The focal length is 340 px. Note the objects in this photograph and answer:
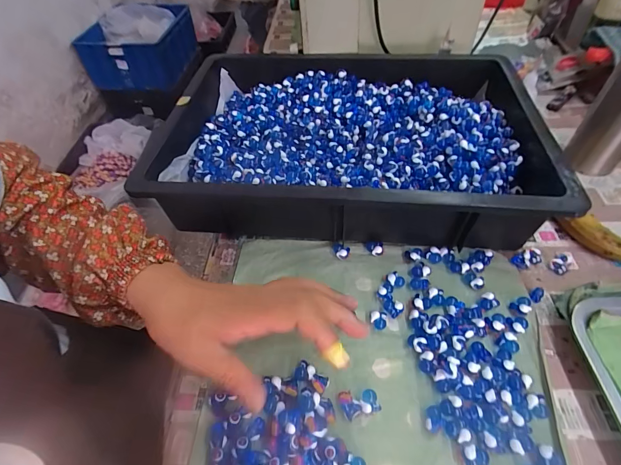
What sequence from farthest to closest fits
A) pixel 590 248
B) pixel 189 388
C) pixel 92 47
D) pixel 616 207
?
pixel 92 47
pixel 616 207
pixel 590 248
pixel 189 388

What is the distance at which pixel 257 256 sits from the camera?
15.59 inches

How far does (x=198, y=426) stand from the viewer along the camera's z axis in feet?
0.934

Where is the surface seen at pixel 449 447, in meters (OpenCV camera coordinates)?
(0.110, 0.169, 0.264)

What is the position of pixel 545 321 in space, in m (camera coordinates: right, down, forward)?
(0.228, 0.086, 0.326)

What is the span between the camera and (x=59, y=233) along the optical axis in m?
0.283

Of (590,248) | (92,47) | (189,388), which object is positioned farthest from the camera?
(92,47)

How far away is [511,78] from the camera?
0.445m

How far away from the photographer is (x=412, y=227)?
36.1cm

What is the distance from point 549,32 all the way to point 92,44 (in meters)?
1.866

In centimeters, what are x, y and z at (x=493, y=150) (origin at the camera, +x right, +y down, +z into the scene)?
(20.8, -9.3, 38.2)

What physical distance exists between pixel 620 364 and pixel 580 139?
0.288m

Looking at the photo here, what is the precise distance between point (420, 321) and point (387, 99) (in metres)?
0.310

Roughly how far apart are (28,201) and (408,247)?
0.377 metres

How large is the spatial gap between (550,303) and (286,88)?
0.442 m

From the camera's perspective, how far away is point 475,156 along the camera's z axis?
1.287 feet

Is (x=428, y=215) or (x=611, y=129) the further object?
(x=611, y=129)

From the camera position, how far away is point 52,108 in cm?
158.5

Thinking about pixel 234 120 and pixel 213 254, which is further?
pixel 234 120

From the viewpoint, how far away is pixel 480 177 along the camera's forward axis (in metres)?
0.378

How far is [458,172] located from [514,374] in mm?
211

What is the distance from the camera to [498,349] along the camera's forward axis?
0.309 meters

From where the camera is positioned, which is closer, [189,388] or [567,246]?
[189,388]
